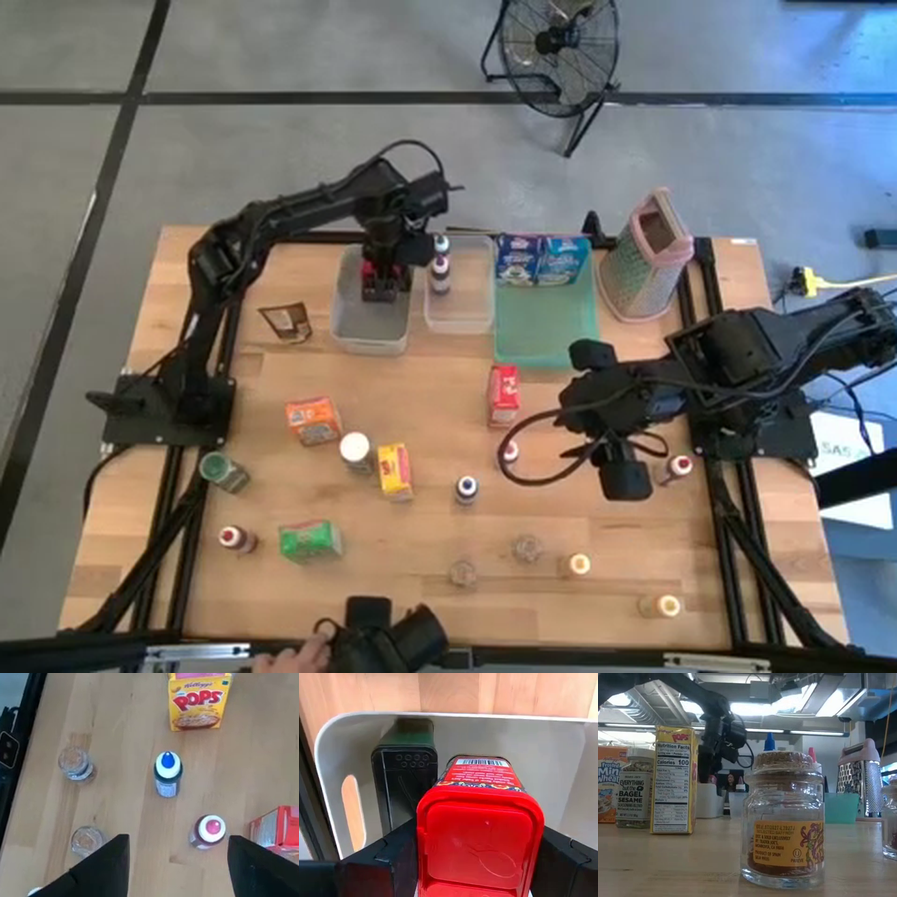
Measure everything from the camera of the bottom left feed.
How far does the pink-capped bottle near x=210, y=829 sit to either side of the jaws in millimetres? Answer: Close to 48 millimetres right.
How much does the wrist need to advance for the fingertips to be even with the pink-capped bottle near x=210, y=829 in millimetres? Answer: Roughly 180 millimetres.
